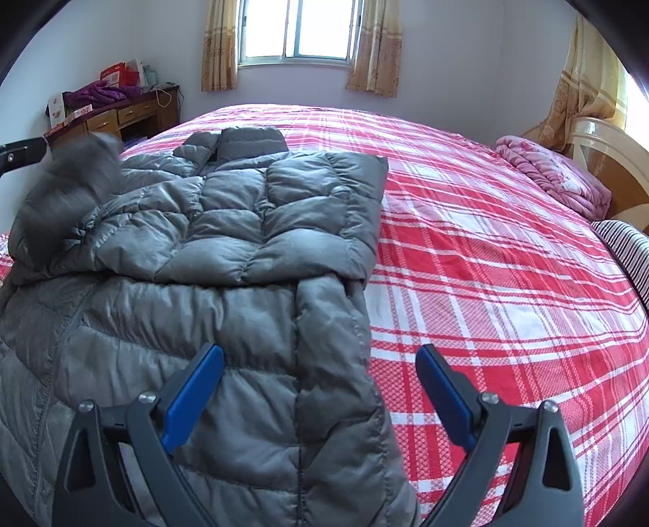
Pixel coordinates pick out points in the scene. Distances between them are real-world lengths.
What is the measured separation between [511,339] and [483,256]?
11.6cm

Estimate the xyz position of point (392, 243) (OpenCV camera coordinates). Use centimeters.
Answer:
(7.6, -3.3, 24.1)

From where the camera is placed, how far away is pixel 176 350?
0.11 meters

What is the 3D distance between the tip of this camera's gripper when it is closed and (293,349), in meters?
0.02

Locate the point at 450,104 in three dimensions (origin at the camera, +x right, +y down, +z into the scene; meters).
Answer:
(1.135, -1.455, 1.507)

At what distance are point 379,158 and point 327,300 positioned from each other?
0.21 metres

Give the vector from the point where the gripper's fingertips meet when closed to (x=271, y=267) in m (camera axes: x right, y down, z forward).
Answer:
(-0.029, -0.041, 0.020)

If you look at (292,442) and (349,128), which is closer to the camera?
(292,442)

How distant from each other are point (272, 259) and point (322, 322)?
2.28 inches

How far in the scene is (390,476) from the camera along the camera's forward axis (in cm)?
7.3

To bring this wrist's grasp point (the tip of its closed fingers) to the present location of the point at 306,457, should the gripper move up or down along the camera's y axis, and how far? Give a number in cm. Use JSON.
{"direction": "down", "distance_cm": 4.2}

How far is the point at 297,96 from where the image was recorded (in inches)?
66.75

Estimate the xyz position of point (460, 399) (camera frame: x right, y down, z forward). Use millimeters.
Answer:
(49, 42, 67)

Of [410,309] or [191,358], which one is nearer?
[191,358]

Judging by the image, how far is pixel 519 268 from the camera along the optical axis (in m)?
0.23

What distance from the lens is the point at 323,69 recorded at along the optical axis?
1519 millimetres

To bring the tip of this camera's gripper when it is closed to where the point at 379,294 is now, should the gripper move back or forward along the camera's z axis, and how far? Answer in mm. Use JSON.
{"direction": "forward", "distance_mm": 59}

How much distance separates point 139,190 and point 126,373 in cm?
22.6

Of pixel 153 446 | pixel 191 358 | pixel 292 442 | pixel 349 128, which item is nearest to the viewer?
pixel 153 446

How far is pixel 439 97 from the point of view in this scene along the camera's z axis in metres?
1.49

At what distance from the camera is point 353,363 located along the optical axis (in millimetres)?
103

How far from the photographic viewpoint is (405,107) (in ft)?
5.35

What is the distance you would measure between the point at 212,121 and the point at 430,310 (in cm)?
93.5

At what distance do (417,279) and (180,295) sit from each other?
0.18m

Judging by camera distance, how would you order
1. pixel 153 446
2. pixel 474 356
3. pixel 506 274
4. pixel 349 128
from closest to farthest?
1. pixel 153 446
2. pixel 474 356
3. pixel 506 274
4. pixel 349 128

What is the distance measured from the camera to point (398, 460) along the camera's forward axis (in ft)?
0.26

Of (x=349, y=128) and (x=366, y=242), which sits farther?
(x=349, y=128)
